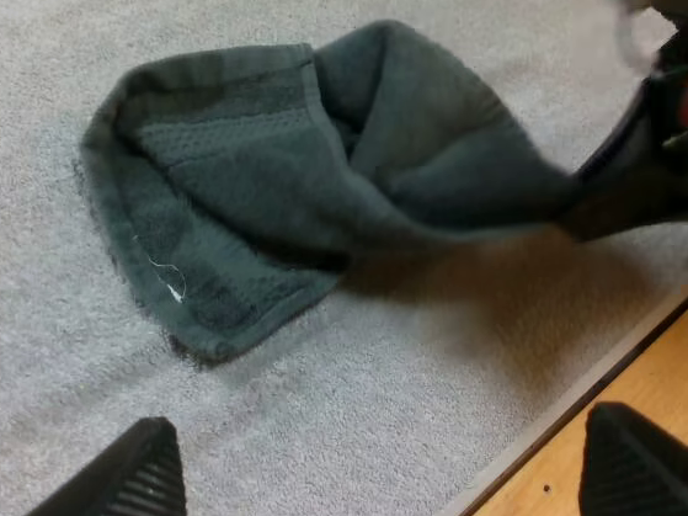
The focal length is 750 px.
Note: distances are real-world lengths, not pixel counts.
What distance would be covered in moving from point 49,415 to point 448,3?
1.375 ft

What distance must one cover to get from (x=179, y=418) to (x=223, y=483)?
3.6 cm

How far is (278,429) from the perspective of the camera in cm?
34.5

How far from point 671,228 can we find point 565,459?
0.201 meters

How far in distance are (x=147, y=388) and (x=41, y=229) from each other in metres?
0.101

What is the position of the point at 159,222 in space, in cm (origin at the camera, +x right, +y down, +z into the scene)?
(-9.5, -1.8, 39.0)

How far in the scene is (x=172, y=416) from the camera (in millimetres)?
335

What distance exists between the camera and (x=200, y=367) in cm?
35.3

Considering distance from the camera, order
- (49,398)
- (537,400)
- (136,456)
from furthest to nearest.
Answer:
(537,400)
(49,398)
(136,456)

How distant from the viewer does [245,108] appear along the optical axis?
1.366 ft

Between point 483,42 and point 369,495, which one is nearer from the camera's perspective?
point 369,495

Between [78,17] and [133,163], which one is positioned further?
[78,17]

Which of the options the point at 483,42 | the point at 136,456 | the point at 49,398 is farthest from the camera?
the point at 483,42

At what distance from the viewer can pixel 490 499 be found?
0.351m

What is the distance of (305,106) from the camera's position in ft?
1.388

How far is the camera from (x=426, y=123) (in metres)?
0.356

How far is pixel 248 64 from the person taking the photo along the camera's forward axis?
42.7 cm

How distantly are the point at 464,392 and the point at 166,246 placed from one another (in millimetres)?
169

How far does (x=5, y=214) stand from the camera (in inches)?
14.75

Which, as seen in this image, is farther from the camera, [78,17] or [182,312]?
[78,17]

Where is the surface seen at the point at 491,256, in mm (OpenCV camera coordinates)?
(87, -1, 440)

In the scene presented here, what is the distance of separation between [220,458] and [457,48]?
352mm

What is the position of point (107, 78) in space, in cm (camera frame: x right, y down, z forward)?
(-13.8, -10.5, 44.4)
